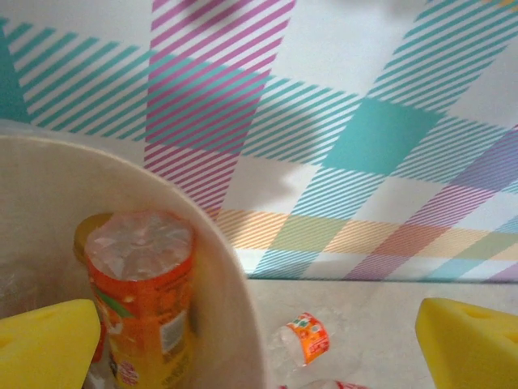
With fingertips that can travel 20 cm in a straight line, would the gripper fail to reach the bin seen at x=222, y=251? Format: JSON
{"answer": false}
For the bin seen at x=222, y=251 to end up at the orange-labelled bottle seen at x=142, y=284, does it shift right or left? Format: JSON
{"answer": "left"}
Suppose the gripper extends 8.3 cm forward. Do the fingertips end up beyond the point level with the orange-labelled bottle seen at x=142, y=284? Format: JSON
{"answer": true}
